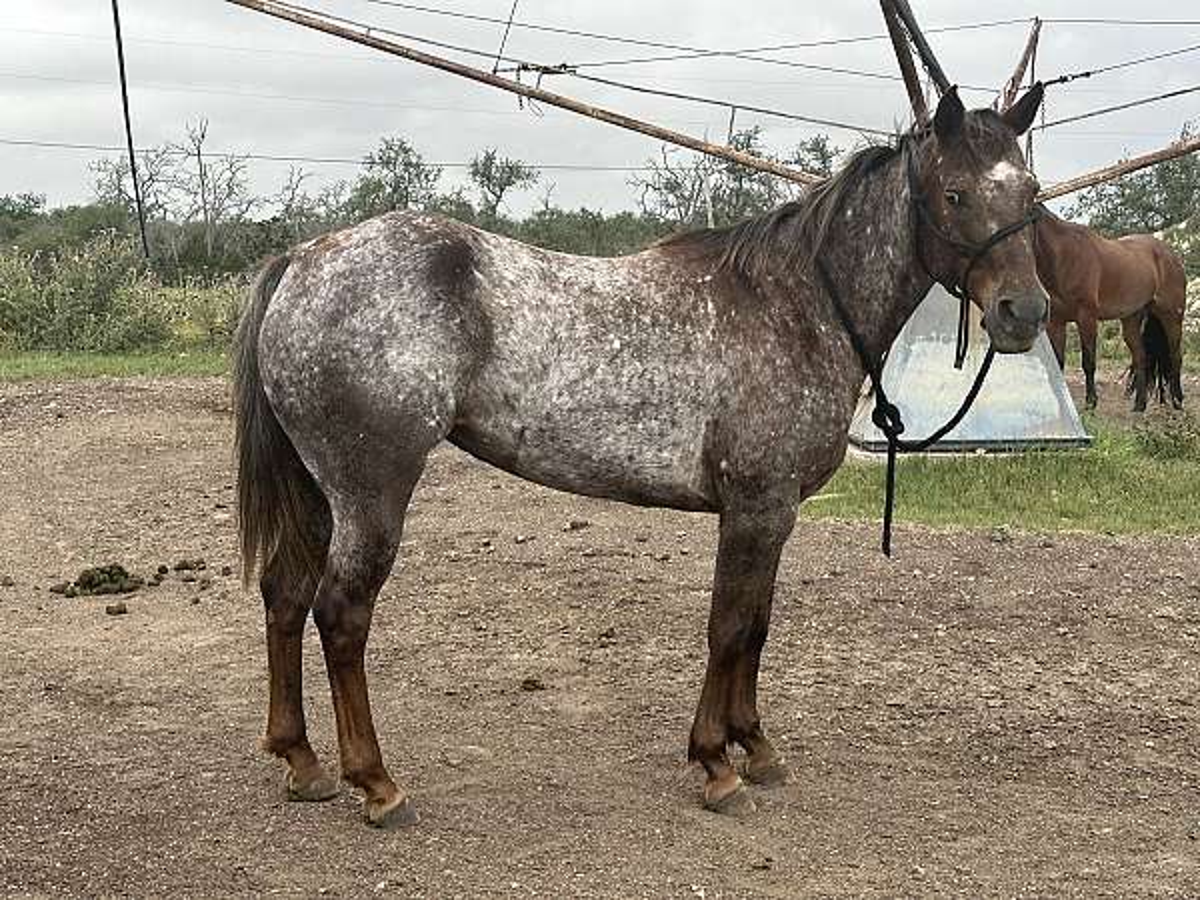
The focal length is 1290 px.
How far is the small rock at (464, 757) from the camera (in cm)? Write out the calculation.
Edges: (442, 758), (491, 752)
True size ≈ 17.6 cm
Apparent size = √((491 - 442)² + (758 - 752)²) = 49 px
Depth = focal length × true size / apparent size = 1290 × 17.6 / 49 = 463.3 cm
